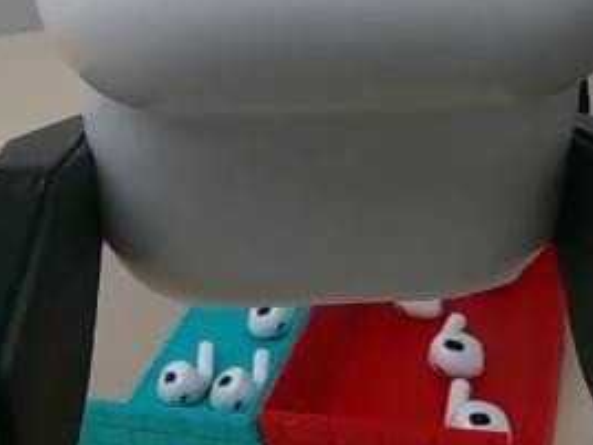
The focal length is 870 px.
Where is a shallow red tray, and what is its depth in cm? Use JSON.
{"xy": [359, 443], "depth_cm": 22.3}
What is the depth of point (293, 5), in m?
0.07
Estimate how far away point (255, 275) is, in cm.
9.4
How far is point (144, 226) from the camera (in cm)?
9.1
